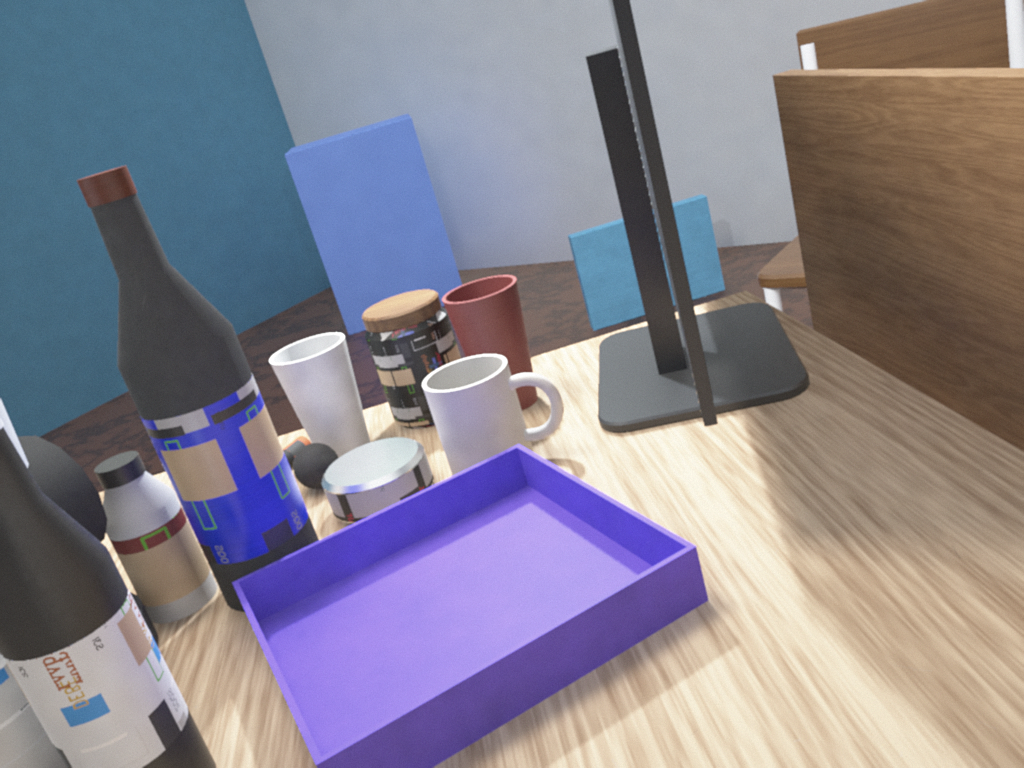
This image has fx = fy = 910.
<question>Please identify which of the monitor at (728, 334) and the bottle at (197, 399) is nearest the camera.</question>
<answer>The bottle sits closer.</answer>
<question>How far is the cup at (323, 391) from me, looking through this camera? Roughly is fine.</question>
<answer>Maybe 79 centimeters.</answer>
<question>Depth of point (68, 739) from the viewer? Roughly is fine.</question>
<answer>About 43 centimeters from the camera.</answer>
